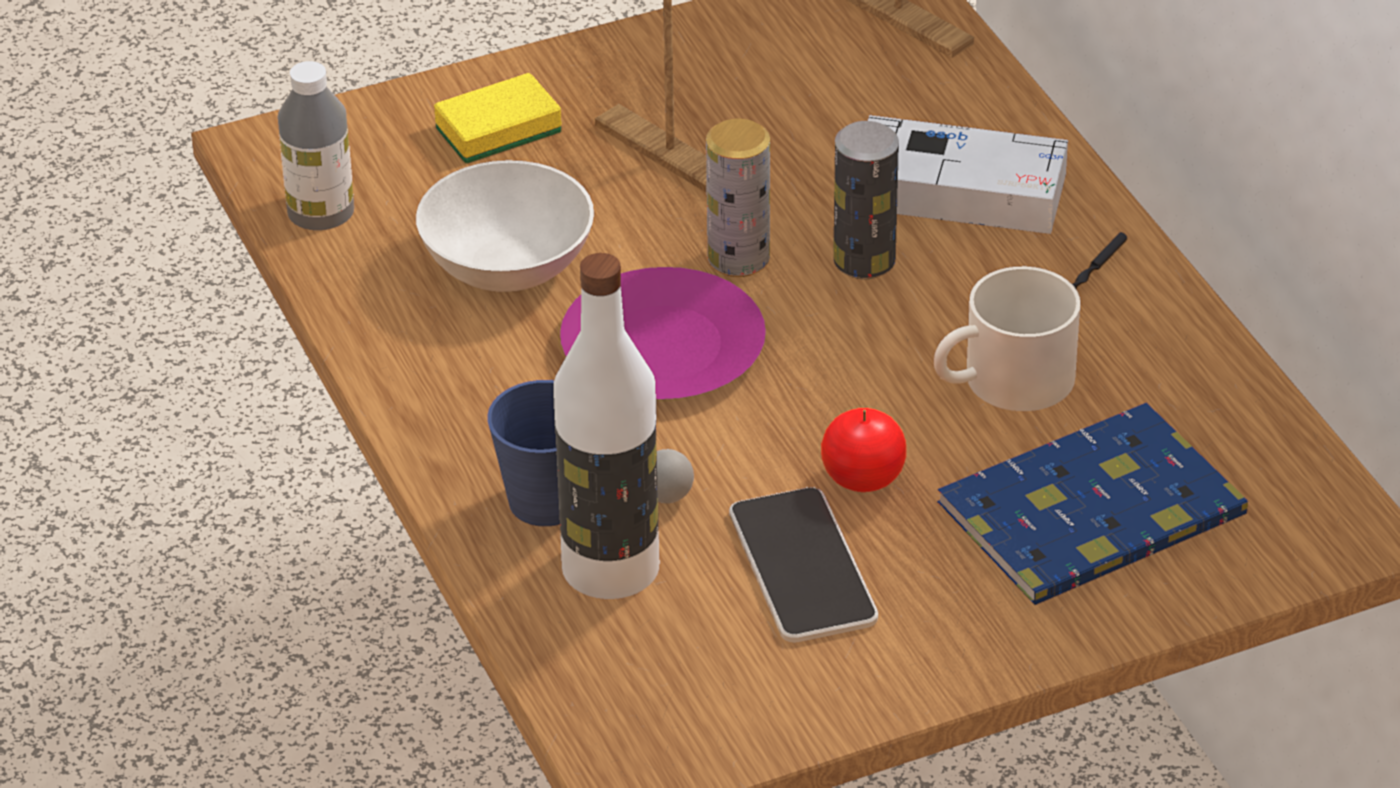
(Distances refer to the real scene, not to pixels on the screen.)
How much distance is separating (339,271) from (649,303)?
10.62 inches

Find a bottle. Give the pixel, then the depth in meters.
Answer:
(315, 152), 3.366 meters

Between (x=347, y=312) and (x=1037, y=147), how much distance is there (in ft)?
2.013

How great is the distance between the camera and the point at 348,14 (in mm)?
4763

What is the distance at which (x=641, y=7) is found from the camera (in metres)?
4.768

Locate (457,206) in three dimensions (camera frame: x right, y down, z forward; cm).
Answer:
(-20.7, -16.0, 339.8)

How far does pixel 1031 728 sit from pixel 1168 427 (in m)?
0.723

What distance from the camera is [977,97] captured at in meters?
3.555

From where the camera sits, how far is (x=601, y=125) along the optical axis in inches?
138.55

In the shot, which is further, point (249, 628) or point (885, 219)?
point (249, 628)

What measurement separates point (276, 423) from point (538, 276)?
95.3cm

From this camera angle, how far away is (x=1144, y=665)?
9.910ft

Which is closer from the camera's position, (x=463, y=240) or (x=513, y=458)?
(x=513, y=458)

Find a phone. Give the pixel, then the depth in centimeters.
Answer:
[803, 564], 308.6 centimeters

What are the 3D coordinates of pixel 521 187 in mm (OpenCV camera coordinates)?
(-153, -177, 3409)

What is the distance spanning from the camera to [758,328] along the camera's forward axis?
3.291 meters

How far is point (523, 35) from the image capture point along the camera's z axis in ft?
15.508

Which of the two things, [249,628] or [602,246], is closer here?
[602,246]

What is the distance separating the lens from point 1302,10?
3219mm
